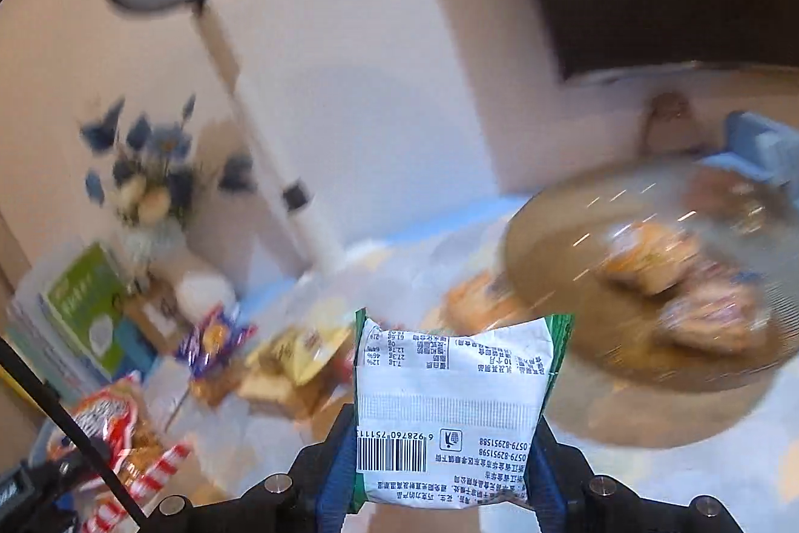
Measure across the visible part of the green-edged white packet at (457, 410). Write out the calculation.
Physical size ≈ 5.3 cm
Opposite edges: (356, 408), (541, 412)
Apparent size = √((541 - 356)² + (412 - 408)²) = 185 px
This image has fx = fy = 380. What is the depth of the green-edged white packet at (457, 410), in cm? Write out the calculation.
Distance from the camera = focal length · physical size / apparent size = 380 · 5.3 / 185 = 10.9 cm
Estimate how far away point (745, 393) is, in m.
0.175
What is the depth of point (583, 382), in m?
0.243
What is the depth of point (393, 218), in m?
0.524
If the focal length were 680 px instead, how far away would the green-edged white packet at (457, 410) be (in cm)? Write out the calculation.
Distance from the camera = focal length · physical size / apparent size = 680 · 5.3 / 185 = 19.5 cm
